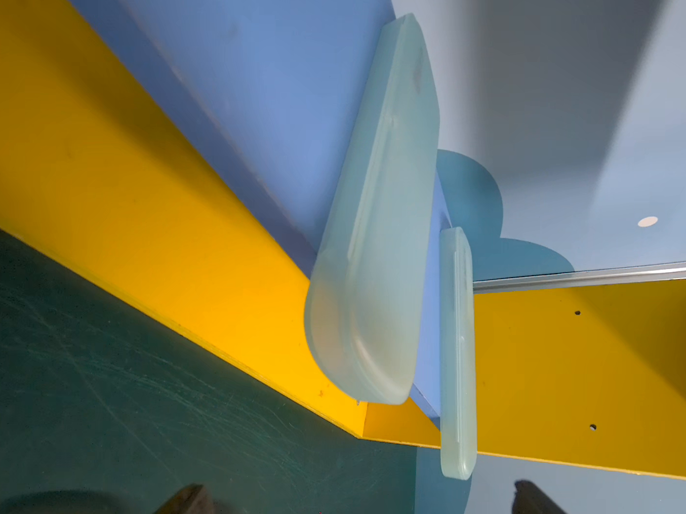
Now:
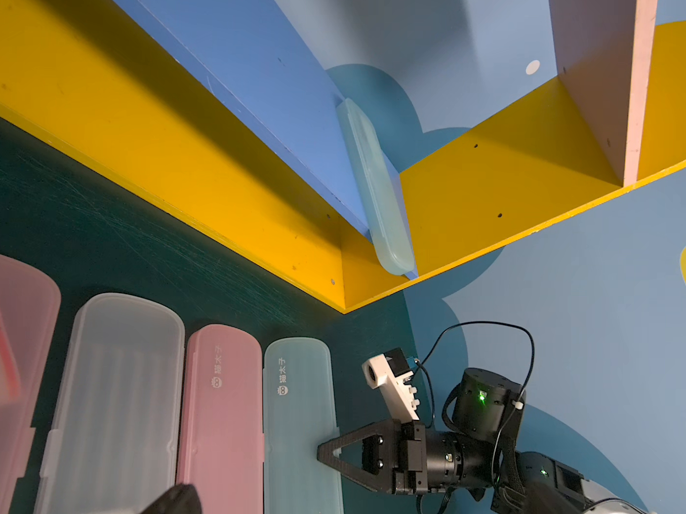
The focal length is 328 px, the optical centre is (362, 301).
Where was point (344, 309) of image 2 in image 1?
[359, 435]
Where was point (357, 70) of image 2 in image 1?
[460, 160]
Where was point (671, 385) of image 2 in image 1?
out of view
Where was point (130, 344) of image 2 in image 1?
out of view
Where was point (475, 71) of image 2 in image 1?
[587, 204]
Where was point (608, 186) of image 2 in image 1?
out of view
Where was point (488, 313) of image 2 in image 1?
hidden
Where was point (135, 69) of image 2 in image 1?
hidden
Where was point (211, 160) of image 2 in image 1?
[263, 248]
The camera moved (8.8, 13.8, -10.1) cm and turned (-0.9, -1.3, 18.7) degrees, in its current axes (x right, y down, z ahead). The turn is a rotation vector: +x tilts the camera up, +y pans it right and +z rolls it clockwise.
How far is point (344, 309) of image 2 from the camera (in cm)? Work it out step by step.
In image 1: (359, 435)
Lens distortion: small, but non-square pixels can throw off triangulation
Depth ~ 54.0 cm
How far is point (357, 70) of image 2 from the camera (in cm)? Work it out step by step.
In image 1: (460, 160)
Lens distortion: small, but non-square pixels can throw off triangulation
Depth ~ 55.7 cm
